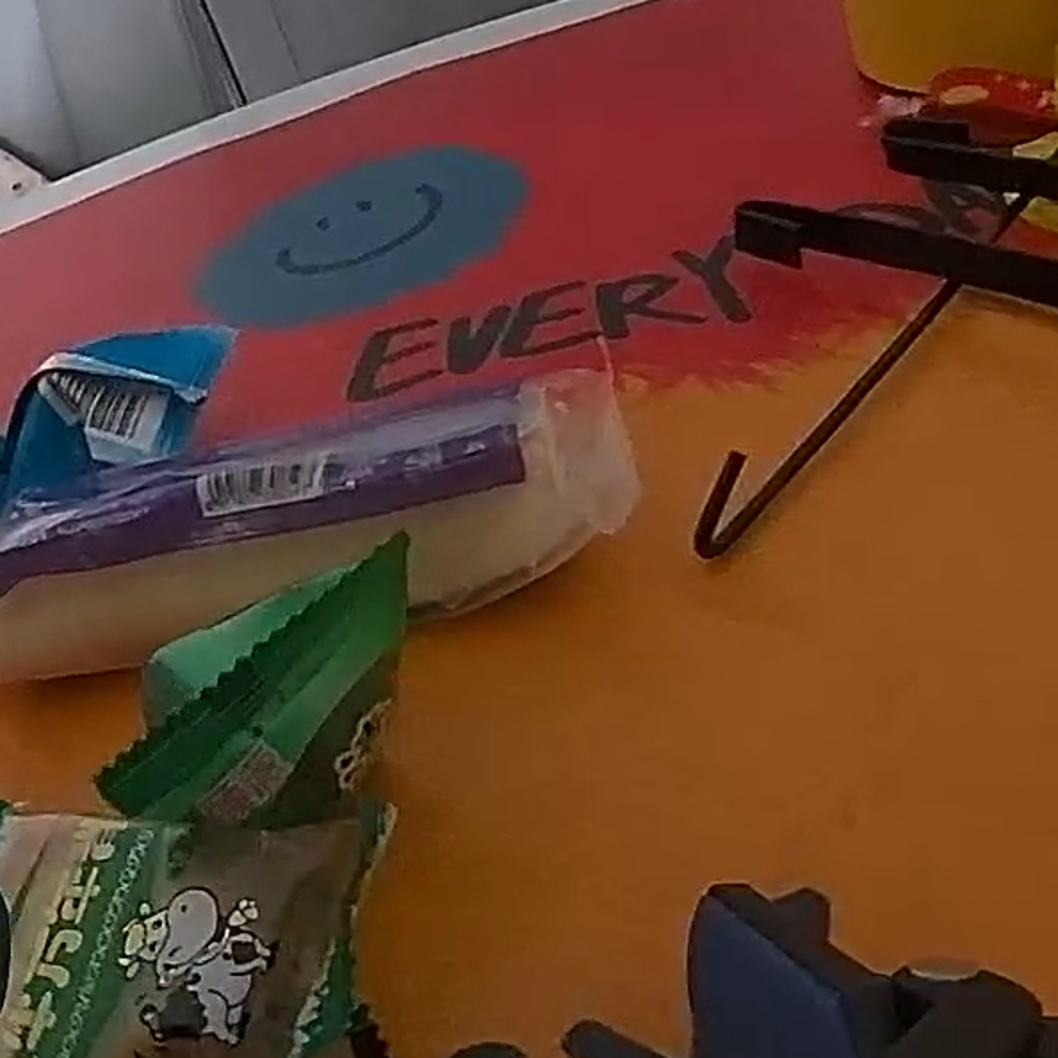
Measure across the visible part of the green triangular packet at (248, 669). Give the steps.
Physical size ≈ 2.9 cm
Opposite edges: (179, 640), (372, 722)
Apparent size = sqrt((372 - 179)^2 + (722 - 640)^2) = 210 px
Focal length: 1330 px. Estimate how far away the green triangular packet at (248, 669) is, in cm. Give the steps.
Distance = focal length * physical size / apparent size = 1330 * 2.9 / 210 = 18.4 cm
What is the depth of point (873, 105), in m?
0.322
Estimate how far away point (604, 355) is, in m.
0.278
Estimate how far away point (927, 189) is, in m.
0.285
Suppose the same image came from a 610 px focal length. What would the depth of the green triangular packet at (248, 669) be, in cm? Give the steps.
Distance = focal length * physical size / apparent size = 610 * 2.9 / 210 = 8.4 cm
